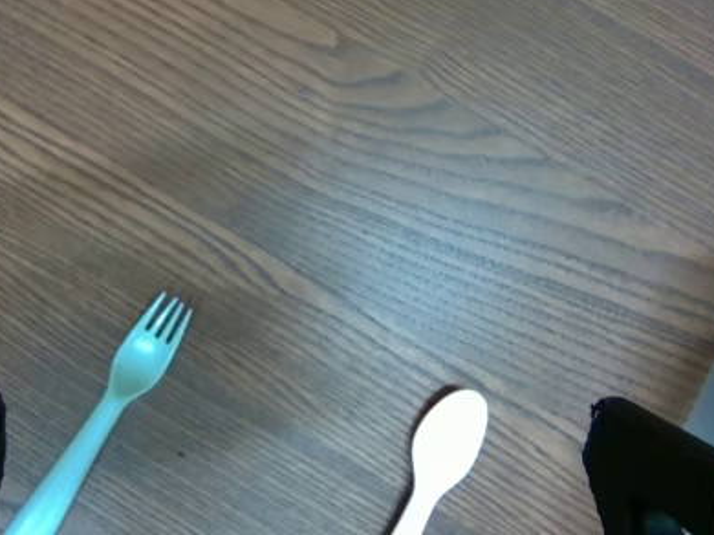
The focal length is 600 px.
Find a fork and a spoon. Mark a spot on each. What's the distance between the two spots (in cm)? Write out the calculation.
Fork: pixel (149, 345), depth ~ 29.8 cm
Spoon: pixel (451, 431), depth ~ 30.5 cm
Offset across the image ~ 16.0 cm
Depth offset = 30.5 - 29.8 = 0.7 cm
Straight-line distance = sqrt(offset across the image**2 + depth offset**2) = sqrt(16.0**2 + 0.7**2) = 16.0 cm
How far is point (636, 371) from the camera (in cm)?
31.8
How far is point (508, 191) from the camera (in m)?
0.323
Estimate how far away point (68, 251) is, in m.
0.307
